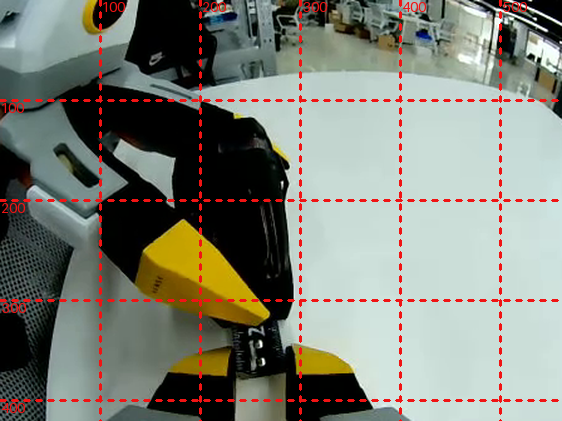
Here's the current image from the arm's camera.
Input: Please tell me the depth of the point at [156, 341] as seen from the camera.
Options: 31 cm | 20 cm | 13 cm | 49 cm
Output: 13 cm
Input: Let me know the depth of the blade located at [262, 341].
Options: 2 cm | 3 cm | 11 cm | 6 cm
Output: 11 cm
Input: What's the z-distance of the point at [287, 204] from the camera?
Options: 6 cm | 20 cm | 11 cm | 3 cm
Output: 20 cm
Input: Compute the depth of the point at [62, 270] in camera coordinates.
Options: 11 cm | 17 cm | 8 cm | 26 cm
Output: 17 cm
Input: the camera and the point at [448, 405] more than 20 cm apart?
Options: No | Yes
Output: No
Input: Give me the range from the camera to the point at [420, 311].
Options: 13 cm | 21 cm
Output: 13 cm
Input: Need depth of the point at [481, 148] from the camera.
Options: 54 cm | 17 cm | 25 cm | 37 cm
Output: 25 cm
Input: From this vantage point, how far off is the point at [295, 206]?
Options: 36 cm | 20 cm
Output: 20 cm
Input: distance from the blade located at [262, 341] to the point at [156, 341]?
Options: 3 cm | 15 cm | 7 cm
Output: 7 cm
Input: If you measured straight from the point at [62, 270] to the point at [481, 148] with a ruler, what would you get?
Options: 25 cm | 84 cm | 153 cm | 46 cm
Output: 46 cm
